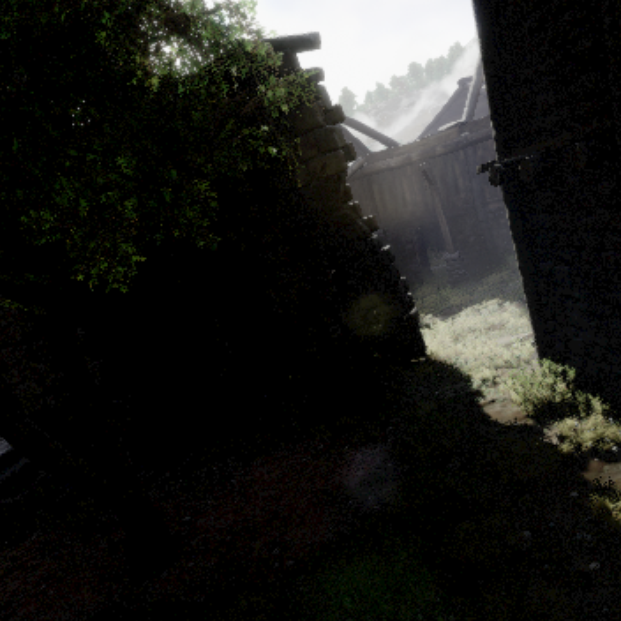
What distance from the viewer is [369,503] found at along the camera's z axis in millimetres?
7343

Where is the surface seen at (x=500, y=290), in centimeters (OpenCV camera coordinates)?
(664, -68, 1914)

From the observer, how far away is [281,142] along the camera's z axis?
959 centimetres

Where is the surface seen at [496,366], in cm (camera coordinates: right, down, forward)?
(402, 119, 1162)

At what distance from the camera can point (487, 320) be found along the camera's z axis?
1620 centimetres

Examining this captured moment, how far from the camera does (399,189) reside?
80.3 ft

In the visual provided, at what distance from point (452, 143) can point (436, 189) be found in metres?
2.42

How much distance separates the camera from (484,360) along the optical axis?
12729mm

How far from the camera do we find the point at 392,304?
45.7ft

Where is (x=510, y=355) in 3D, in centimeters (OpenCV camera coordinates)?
(467, 104, 1256)

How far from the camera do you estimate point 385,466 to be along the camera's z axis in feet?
27.3

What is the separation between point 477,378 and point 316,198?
460cm

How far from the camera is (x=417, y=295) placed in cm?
2205

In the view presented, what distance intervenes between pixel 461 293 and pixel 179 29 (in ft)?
54.8

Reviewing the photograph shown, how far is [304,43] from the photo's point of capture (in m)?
9.75

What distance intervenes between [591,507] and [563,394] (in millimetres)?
2874
